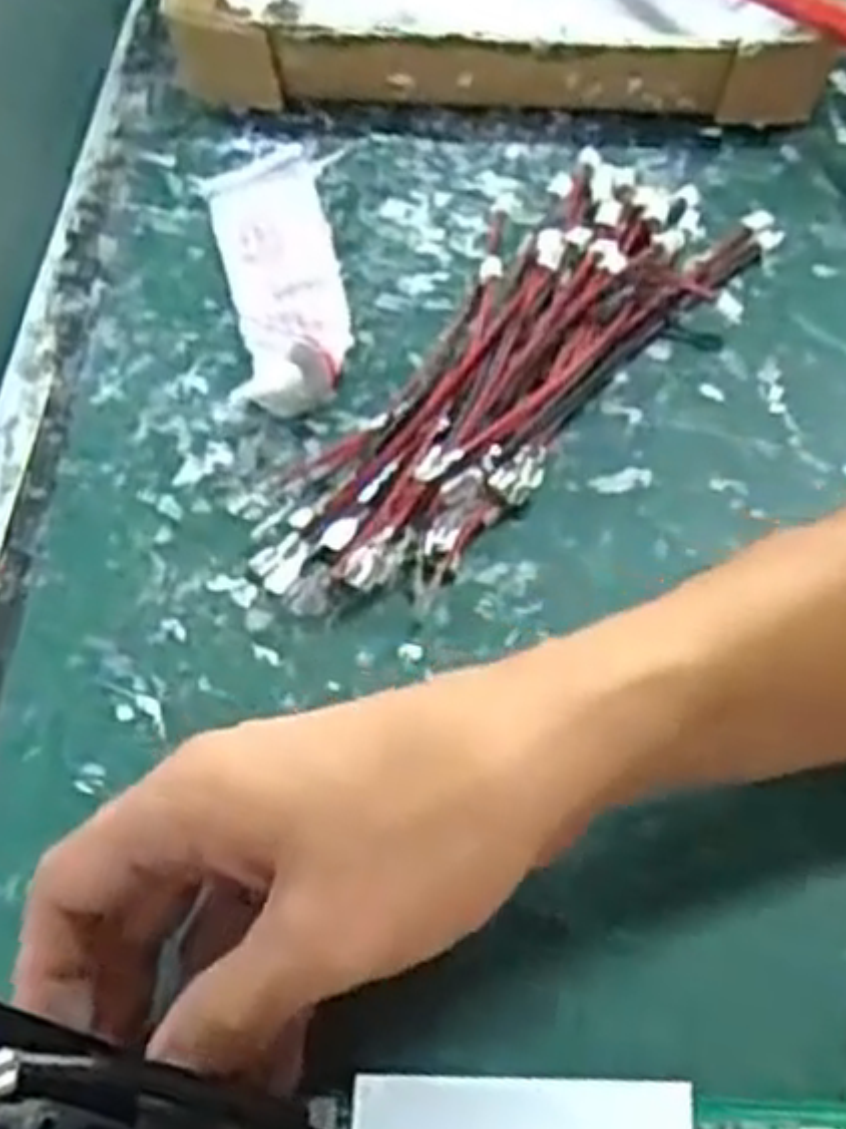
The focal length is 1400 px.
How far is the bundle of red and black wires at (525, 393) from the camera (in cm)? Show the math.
Endpoints: (681, 194), (283, 606)
Real size ≈ 17.7 cm
Apparent size = √((681 - 283)² + (606 - 194)²) = 573 px
Depth = focal length × real size / apparent size = 1400 × 17.7 / 573 = 43.2 cm
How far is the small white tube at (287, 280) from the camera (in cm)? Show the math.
Endpoints: (263, 156), (306, 414)
Real size ≈ 8.4 cm
Apparent size = √((306 - 263)² + (414 - 156)²) = 262 px
Depth = focal length × real size / apparent size = 1400 × 8.4 / 262 = 44.9 cm
